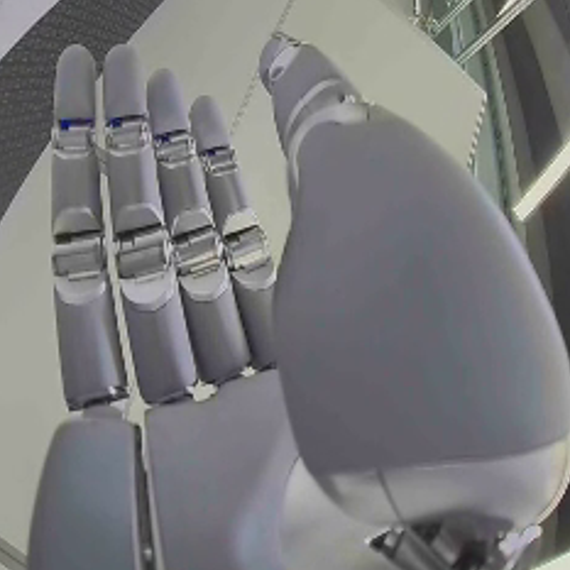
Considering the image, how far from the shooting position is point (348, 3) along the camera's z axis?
0.909 meters

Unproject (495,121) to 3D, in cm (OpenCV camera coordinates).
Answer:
(145.5, -83.0, 184.2)

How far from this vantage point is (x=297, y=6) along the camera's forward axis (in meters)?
0.885

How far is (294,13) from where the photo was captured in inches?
35.03

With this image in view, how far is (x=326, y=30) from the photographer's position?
92.1cm

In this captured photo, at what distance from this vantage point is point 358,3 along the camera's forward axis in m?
0.914

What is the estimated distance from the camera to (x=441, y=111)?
3.520 ft

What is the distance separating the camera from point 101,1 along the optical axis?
23.3cm

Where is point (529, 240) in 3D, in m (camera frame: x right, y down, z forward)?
(1.524, -0.133, 1.721)

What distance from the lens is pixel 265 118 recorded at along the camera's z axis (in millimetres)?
905

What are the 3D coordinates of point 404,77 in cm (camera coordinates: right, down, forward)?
(42.8, -57.6, 101.0)

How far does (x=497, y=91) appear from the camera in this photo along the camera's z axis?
70.78 inches
